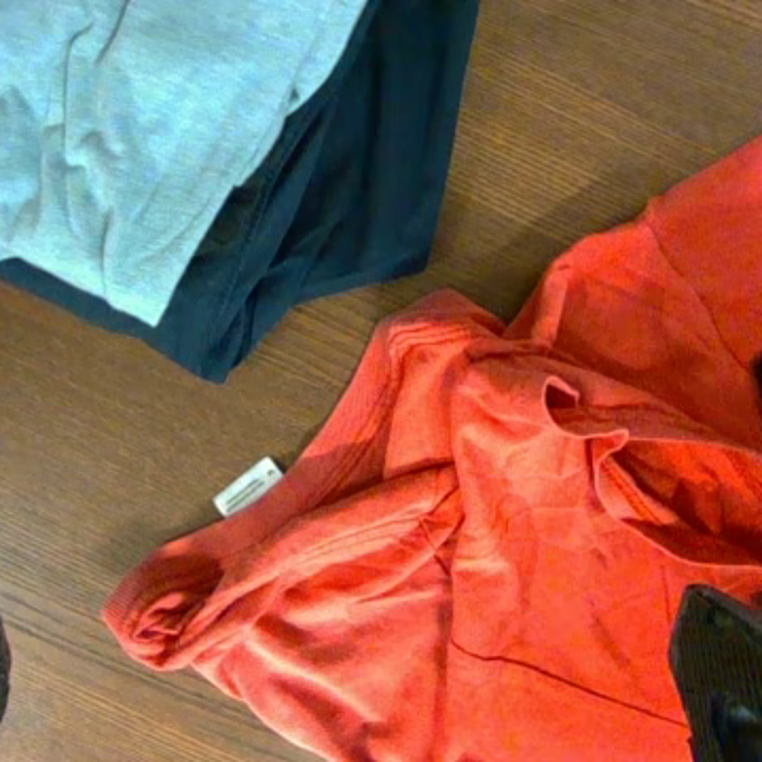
If the hand keeps moving straight where it points, how far until the fingertips are level with the grey cloth near x=89, y=106? I need it in centimeters. No need to be exact.

18 centimeters.

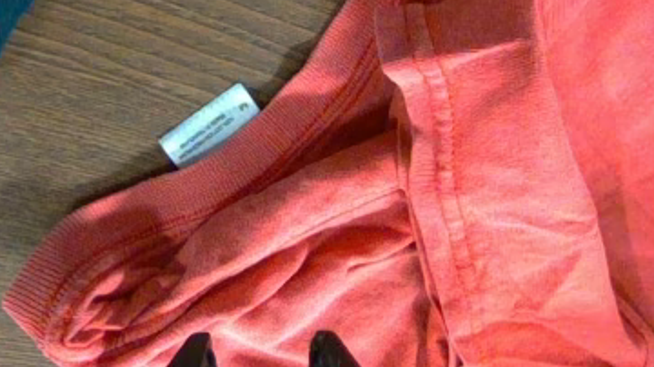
If the hand keeps moving straight where it points, how far until the fingertips are level with the white label near x=209, y=124? I need it in centimeters. No need to be exact.

11 centimeters.

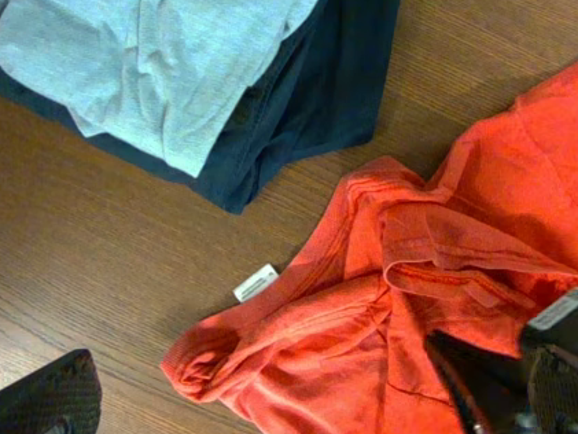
If the hand keeps moving straight where it points, how far until the fingertips are level with the small white tag near x=256, y=284? I need it in centimeters. No need to be exact.

19 centimeters.

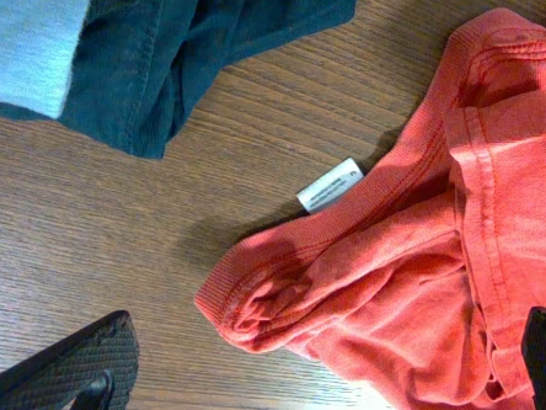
If the hand keeps moving straight where it points, how far until the fingertips are level with the dark blue garment near x=221, y=41? I need it in centimeters. No need to be exact.

9 centimeters.

